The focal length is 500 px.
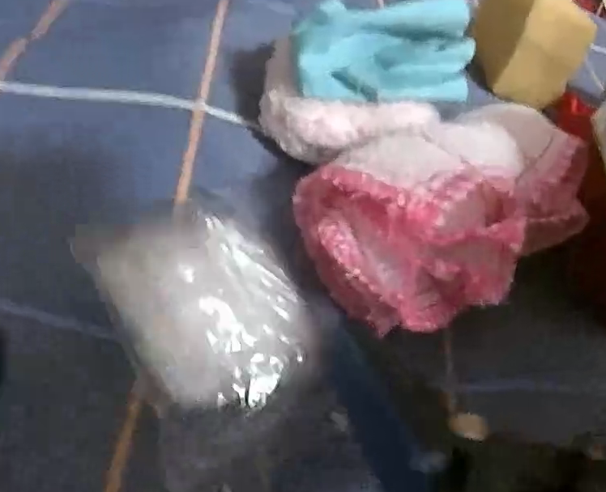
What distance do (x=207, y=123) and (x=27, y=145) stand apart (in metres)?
0.067

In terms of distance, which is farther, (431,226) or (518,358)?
(518,358)

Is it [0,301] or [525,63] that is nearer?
[0,301]

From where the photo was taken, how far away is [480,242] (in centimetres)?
11.5

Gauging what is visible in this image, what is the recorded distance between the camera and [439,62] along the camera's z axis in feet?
0.552

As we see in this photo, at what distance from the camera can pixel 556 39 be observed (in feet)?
0.672

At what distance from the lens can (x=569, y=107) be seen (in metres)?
0.220

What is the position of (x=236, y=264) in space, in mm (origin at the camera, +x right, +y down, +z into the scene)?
(-17, 5, 128)

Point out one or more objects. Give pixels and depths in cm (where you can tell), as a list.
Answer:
- light blue cloth (382, 54): 16.0 cm
- clear plastic packet (204, 314)
- tan sponge (532, 38): 20.7 cm
- fluffy white cloth (309, 127): 15.9 cm
- pink-edged white cloth (415, 240): 11.3 cm

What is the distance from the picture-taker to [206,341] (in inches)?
4.50

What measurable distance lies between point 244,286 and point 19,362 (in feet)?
0.208

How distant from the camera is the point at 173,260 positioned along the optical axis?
0.123 m

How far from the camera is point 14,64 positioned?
17.6 centimetres

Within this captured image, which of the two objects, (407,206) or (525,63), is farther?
(525,63)

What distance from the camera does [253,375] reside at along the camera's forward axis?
11.5 cm

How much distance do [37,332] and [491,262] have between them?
12.0 centimetres

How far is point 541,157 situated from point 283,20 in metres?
0.150

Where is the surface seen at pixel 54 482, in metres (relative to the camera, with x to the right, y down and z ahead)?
(-0.055, 0.060, 0.099)
